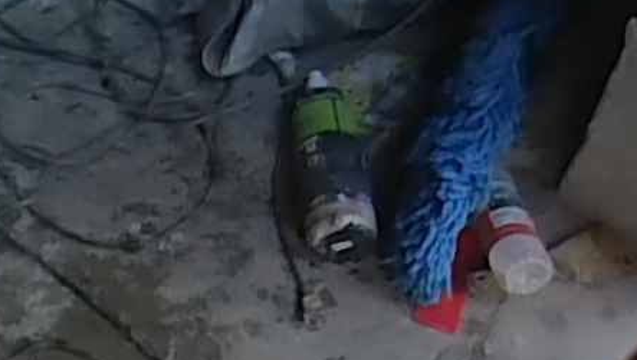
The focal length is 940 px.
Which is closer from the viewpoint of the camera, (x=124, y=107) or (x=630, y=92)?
(x=630, y=92)

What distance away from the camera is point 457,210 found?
1.023 m

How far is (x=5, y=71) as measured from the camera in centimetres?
123.3

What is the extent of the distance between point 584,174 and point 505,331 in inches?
8.18

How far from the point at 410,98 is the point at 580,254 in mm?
288

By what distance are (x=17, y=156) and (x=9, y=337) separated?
242 mm

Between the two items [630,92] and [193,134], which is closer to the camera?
[630,92]

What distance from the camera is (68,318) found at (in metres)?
1.041

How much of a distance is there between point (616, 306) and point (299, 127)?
0.416 metres

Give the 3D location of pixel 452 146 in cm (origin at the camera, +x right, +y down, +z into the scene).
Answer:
(14.8, -3.8, 107.0)

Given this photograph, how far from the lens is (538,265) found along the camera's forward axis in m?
1.062

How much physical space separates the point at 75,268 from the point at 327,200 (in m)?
0.301

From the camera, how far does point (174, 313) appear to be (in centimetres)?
106.6

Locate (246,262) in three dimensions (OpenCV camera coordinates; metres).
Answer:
(-0.085, 0.097, 1.112)

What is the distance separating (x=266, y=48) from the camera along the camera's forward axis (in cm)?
125.5

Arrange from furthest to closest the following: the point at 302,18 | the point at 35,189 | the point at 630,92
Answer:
the point at 302,18
the point at 35,189
the point at 630,92

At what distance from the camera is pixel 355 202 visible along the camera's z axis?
1.076m

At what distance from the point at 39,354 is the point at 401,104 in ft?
1.803

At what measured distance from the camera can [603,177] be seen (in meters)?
1.118

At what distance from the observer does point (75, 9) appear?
1.306 metres

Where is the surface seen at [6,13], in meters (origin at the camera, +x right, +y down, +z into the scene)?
(-0.442, -0.235, 1.296)

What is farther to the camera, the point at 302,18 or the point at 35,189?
the point at 302,18

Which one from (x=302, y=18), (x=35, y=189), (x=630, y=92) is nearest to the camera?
(x=630, y=92)
